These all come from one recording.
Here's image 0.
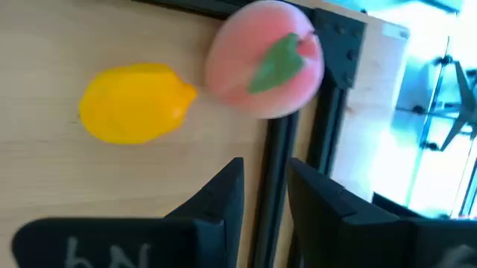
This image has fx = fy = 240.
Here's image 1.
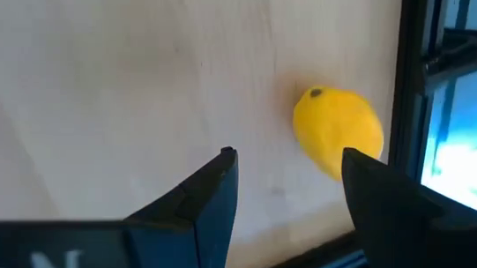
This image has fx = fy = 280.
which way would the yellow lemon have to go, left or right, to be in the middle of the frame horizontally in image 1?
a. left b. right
a. left

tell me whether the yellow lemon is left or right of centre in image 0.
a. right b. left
b. left

